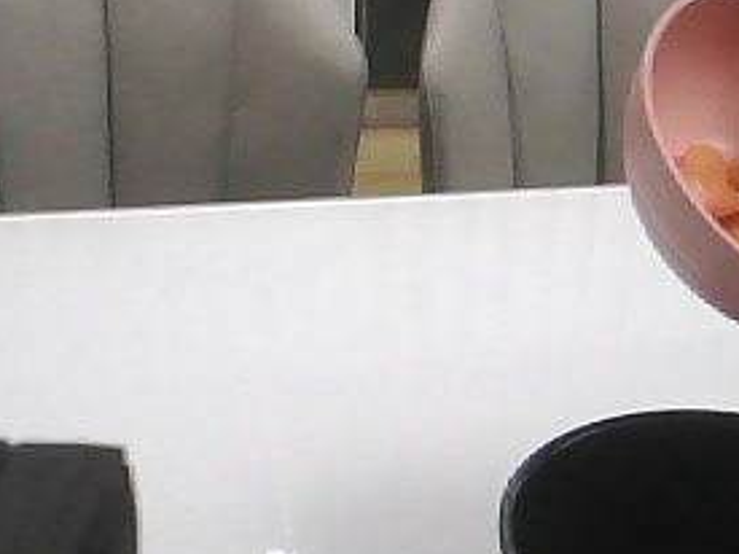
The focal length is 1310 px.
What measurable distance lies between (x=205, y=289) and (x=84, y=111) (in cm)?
60.8

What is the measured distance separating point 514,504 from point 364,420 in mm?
230

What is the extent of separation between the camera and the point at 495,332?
77.1cm

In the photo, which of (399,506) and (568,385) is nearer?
(399,506)

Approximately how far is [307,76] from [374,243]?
0.468 metres

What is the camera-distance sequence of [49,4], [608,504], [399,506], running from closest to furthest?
[608,504], [399,506], [49,4]

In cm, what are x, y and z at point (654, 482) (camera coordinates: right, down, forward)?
(11.2, 8.1, 51.6)

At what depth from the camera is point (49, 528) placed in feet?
0.295

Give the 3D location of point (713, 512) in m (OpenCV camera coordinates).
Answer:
(0.136, 0.093, 0.518)

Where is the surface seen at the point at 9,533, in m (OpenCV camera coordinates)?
(-0.023, 0.017, 0.089)

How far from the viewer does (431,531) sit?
1.921ft

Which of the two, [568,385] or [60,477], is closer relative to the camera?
[60,477]

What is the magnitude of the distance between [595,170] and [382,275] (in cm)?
68.8

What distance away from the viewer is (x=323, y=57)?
1308 mm

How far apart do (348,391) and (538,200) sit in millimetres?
331

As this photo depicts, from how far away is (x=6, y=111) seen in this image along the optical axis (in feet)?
4.349

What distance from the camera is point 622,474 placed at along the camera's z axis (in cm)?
51.0

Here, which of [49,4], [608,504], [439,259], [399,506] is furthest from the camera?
[49,4]

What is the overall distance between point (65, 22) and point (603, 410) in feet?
2.761

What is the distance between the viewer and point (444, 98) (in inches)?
51.18

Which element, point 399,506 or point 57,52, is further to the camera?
point 57,52

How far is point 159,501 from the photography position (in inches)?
23.86

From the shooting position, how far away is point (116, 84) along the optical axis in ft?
4.521
